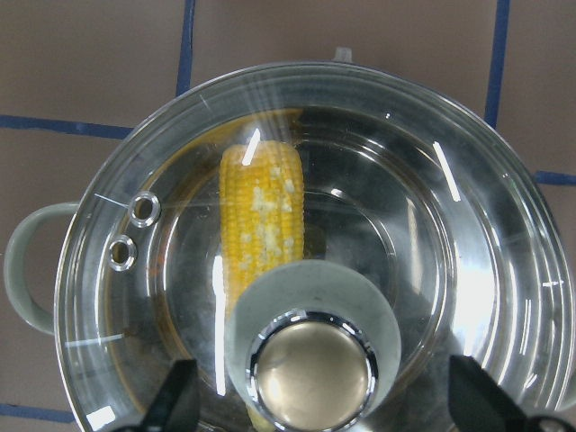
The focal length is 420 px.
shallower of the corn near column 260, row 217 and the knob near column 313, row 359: knob
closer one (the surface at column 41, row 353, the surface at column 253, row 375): surface at column 253, row 375
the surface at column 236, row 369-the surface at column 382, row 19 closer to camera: surface at column 236, row 369
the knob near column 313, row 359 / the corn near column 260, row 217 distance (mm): 101
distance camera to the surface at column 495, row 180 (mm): 206
